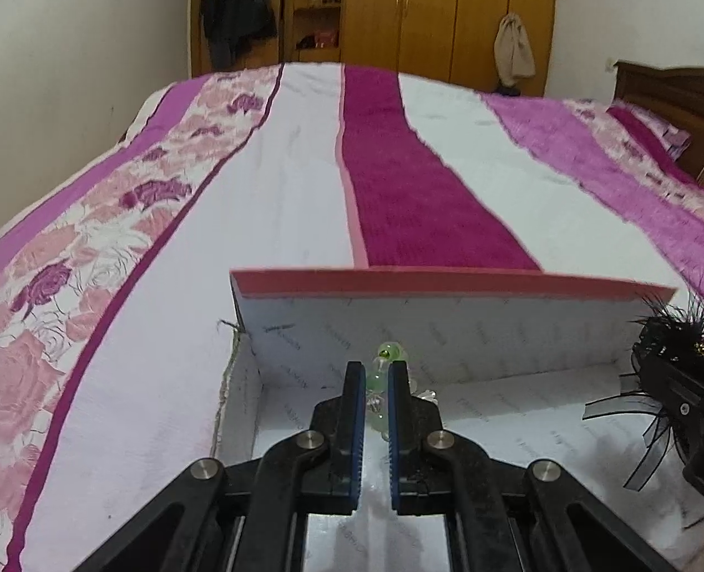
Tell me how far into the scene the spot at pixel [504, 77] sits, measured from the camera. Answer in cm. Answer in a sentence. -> Measured from the camera, the spot at pixel [504, 77] is 196.6 cm away.
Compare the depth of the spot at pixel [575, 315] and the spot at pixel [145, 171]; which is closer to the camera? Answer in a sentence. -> Of the spot at pixel [575, 315] and the spot at pixel [145, 171], the camera is closer to the spot at pixel [575, 315].
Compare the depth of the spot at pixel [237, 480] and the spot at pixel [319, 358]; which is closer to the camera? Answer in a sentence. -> Of the spot at pixel [237, 480] and the spot at pixel [319, 358], nearest the camera position is the spot at pixel [237, 480].
